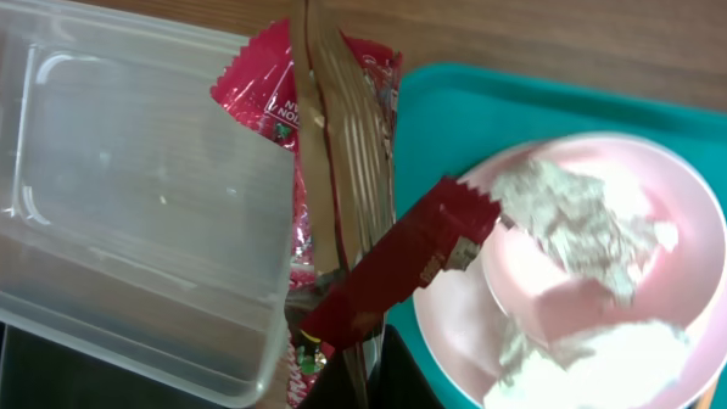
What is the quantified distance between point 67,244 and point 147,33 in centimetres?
19.6

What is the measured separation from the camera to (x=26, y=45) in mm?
336

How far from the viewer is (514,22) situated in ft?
0.827

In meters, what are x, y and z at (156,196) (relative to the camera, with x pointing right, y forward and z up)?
(-0.168, 0.325, 0.006)

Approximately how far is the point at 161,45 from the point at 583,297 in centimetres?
35.5

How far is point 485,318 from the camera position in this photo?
267 millimetres

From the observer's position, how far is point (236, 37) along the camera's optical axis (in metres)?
0.297

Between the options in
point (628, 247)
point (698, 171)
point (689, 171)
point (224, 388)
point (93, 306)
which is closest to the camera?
point (689, 171)

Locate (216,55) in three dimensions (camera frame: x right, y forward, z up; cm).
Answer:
(-11.2, 30.2, 11.4)

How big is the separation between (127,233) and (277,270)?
0.454 ft

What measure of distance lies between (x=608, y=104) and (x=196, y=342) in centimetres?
34.9

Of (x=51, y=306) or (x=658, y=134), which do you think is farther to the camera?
(x=51, y=306)

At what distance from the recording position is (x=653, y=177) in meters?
0.194

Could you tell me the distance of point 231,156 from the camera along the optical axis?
1.002 ft

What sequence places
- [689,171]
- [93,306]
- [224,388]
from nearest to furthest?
1. [689,171]
2. [224,388]
3. [93,306]

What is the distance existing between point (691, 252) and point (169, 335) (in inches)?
14.57

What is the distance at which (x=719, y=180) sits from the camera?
0.230 metres

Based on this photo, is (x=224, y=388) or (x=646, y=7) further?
(x=224, y=388)

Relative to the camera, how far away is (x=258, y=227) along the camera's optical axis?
305mm

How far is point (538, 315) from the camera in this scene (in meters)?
0.242

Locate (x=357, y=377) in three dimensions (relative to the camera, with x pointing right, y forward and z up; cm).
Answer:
(-0.1, 6.7, -3.0)

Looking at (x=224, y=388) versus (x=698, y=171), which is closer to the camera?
(x=698, y=171)

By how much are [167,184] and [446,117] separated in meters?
0.225
